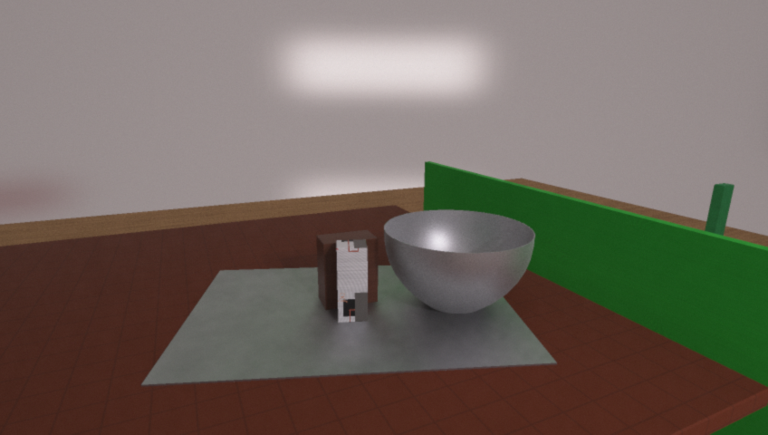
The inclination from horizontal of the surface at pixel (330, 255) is 90 degrees.
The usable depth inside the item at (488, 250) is 12.8 centimeters.
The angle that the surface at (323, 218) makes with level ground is 0 degrees.
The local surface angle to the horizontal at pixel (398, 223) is 87 degrees.
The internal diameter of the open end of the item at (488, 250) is 24.6 centimeters.
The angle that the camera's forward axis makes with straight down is 75 degrees.
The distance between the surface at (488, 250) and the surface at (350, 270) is 29.9 centimeters.
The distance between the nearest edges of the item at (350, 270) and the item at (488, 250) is 3.5 centimeters.
